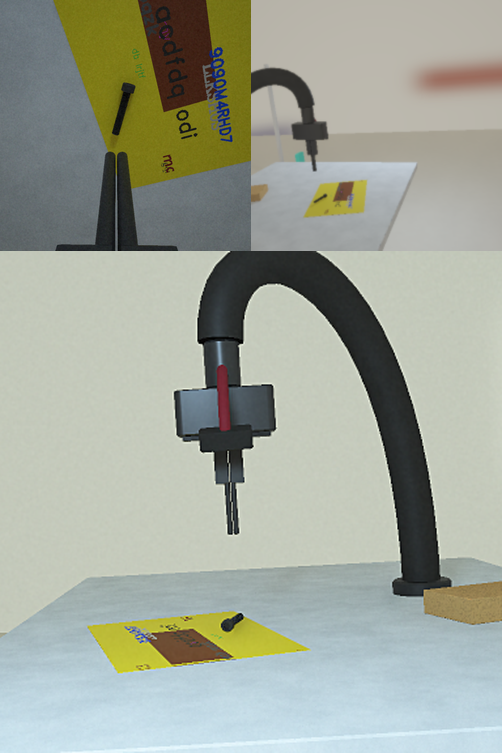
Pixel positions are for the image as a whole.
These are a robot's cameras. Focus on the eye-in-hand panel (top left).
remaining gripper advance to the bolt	0.106 meters
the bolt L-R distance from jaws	Right 0.008 meters
